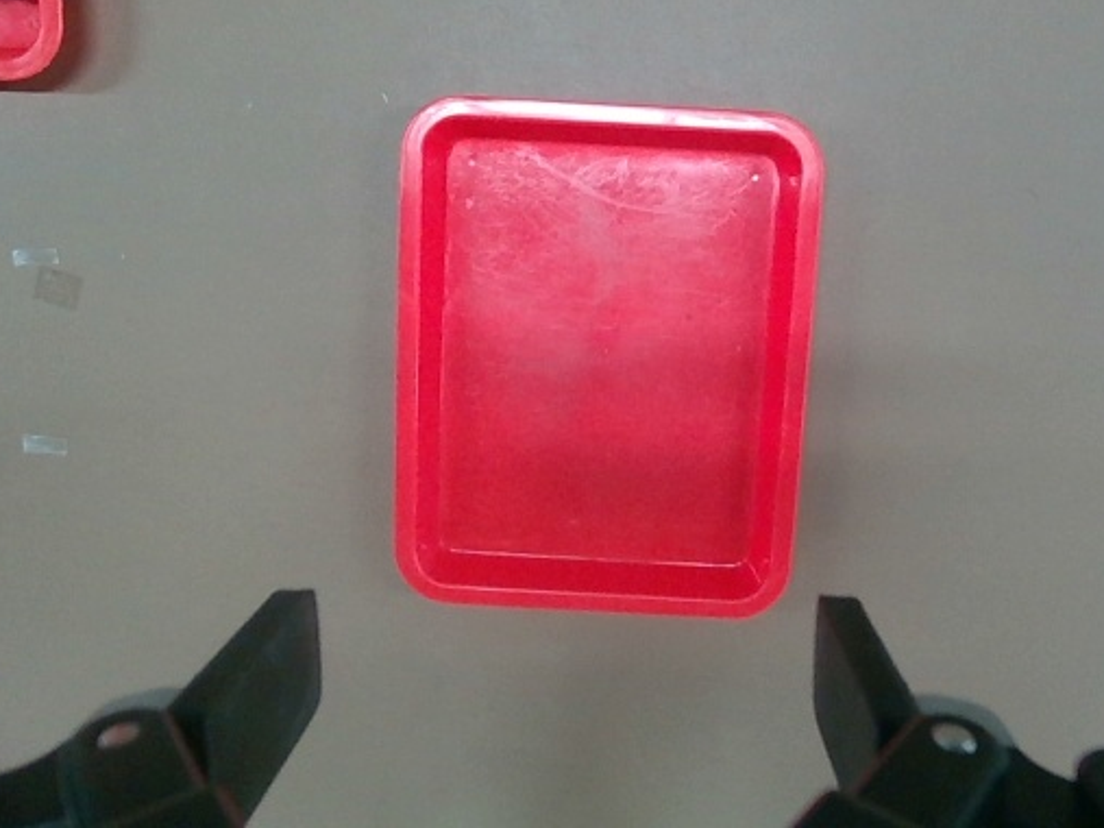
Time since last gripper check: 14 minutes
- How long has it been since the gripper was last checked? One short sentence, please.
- It has been 14 minutes since the last gripper check.
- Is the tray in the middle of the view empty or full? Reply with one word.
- Empty
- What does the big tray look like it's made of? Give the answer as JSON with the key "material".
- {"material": "plastic"}
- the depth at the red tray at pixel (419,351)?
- 54.5 cm.
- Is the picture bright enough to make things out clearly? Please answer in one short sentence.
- Yes, the lighting is bright enough to see things clearly, though the image is a little soft.
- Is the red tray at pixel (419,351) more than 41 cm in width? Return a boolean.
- False
